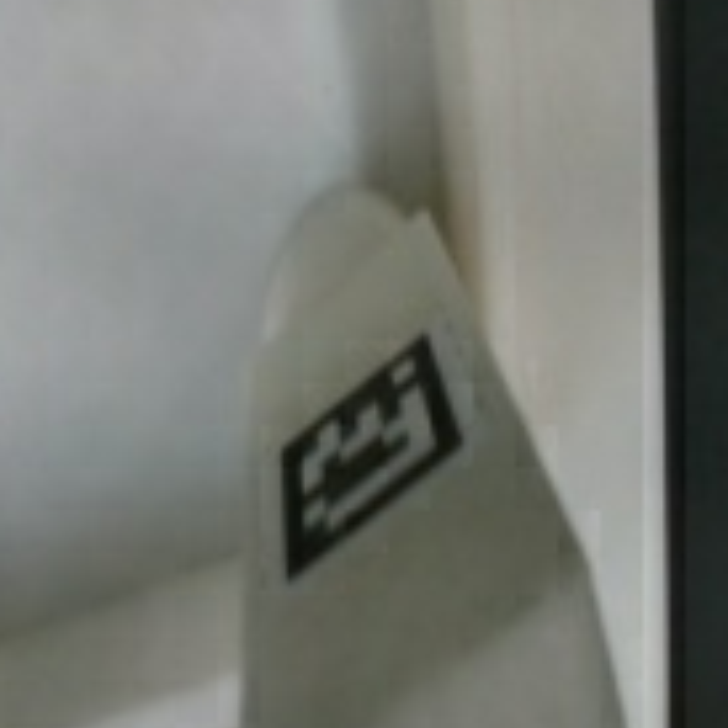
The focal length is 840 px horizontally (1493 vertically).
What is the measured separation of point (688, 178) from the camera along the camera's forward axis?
163 mm

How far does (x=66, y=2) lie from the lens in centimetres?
13.9

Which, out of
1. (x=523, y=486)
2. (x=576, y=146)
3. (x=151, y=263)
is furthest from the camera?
(x=151, y=263)

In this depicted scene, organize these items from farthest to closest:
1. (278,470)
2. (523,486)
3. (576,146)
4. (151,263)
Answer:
(151,263) → (576,146) → (278,470) → (523,486)

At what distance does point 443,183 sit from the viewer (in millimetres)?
153

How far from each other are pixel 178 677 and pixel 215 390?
1.20 inches

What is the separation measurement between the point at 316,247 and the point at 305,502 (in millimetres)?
51

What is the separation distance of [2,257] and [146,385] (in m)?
0.028

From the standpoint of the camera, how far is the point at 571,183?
0.427 ft

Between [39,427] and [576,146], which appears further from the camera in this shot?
[39,427]

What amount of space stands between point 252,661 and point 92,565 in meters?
0.085

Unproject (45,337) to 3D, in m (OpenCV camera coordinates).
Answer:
(-0.058, -0.003, 0.149)

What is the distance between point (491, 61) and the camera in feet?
0.409

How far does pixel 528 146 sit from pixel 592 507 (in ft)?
0.121

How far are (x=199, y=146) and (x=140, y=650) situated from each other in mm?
53

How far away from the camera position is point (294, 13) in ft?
0.476

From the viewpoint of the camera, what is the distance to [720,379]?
17.2 centimetres

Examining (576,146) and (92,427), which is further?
(92,427)

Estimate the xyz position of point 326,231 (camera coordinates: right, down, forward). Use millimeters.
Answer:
(-6, -13, 146)

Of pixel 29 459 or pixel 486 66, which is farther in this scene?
pixel 29 459

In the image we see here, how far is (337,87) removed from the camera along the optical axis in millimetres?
148

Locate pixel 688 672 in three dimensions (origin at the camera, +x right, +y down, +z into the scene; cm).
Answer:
(6.9, 3.7, 18.5)

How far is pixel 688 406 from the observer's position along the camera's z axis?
0.565 feet
